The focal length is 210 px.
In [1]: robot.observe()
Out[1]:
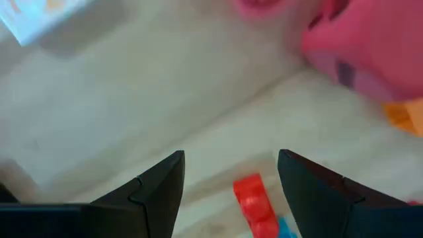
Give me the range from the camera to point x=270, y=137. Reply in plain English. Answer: The picture puts point x=270, y=137 at a depth of 223mm.
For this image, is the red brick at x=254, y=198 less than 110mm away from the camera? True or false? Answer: False.
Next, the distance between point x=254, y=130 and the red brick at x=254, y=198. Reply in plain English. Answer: As the crow flies, point x=254, y=130 to the red brick at x=254, y=198 is 67mm.
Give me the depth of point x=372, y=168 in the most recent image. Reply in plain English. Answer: The depth at point x=372, y=168 in the most recent image is 232mm.
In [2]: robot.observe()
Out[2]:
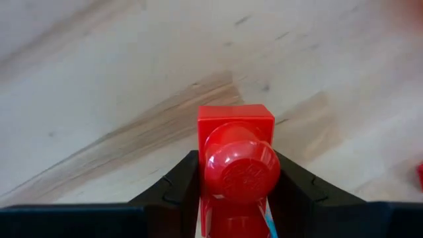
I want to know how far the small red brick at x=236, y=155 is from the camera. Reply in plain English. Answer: The estimated depth of the small red brick at x=236, y=155 from the camera is 69mm.
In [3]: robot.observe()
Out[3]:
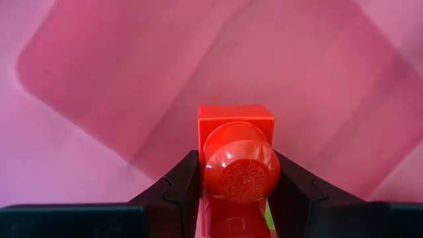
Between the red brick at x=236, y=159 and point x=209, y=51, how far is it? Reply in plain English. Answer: The segment joining point x=209, y=51 and the red brick at x=236, y=159 has a length of 80mm.
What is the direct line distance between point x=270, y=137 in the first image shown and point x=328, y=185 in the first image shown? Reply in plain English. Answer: The Euclidean distance from point x=270, y=137 in the first image shown to point x=328, y=185 in the first image shown measures 157mm.
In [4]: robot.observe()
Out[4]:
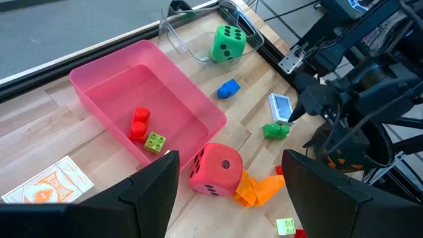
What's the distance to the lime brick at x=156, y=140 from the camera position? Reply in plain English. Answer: Looking through the camera, the lime brick at x=156, y=140 is about 417mm away.
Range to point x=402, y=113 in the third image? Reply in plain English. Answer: Point x=402, y=113 in the third image is at a depth of 145mm.
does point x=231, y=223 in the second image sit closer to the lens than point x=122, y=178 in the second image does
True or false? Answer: True.
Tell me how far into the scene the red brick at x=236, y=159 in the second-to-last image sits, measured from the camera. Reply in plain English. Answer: From where the picture was taken, the red brick at x=236, y=159 in the second-to-last image is about 70mm away.
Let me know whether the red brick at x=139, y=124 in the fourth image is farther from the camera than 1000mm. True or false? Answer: False.
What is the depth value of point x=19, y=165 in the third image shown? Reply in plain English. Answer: The distance from the camera to point x=19, y=165 in the third image shown comes out to 133mm.
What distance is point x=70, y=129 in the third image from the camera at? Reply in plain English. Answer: Point x=70, y=129 in the third image has a depth from the camera of 131mm.
